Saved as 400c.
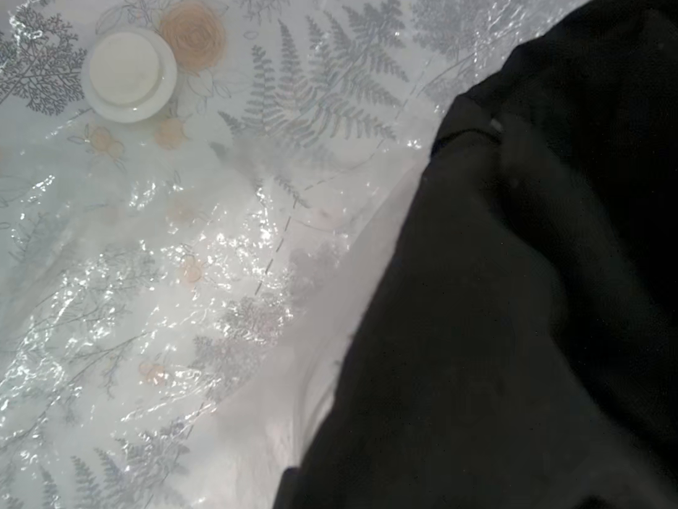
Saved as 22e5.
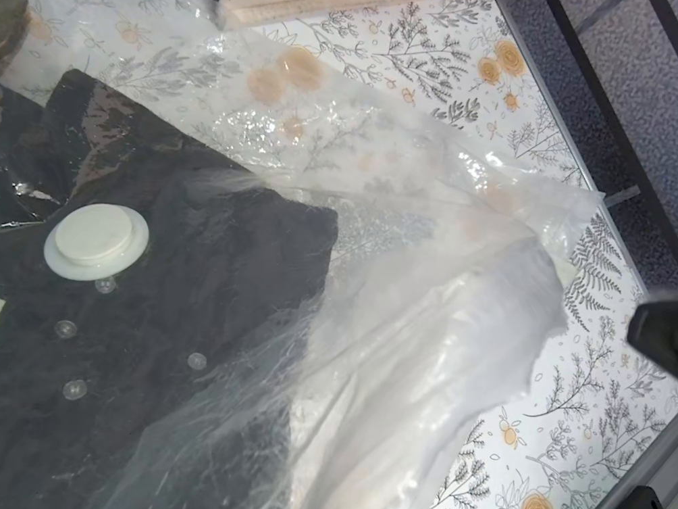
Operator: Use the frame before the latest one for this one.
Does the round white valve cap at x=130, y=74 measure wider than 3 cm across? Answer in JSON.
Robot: {"result": true}
